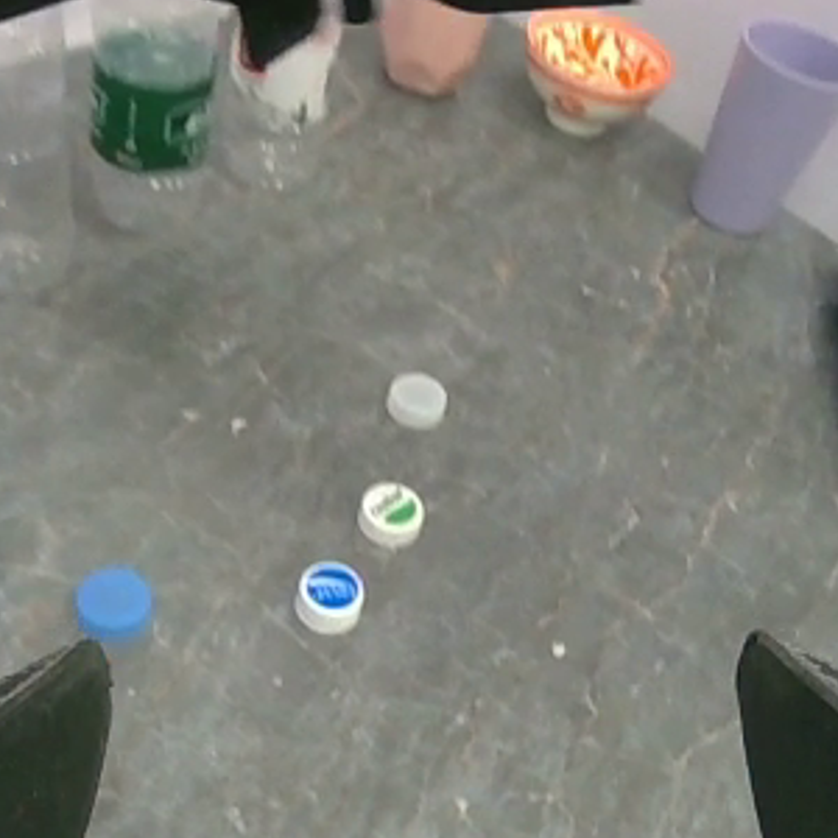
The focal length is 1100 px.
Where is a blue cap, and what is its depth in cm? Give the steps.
Position in the image: (113, 596)
Opposite edges: (76, 604), (152, 604)
Apparent span = 152 - 76 = 76 px
Real span ≈ 3.2 cm
Depth = focal length * real span / apparent span = 1100 * 3.2 / 76 = 46.3 cm
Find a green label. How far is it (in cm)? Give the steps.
Position in the image: (149, 87)
Opposite edges: (153, 37), (153, 171)
Apparent span = 171 - 37 = 134 px
Real span ≈ 7.2 cm
Depth = focal length * real span / apparent span = 1100 * 7.2 / 134 = 59.1 cm
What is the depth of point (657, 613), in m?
0.56
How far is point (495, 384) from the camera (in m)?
0.64
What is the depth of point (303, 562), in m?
0.53
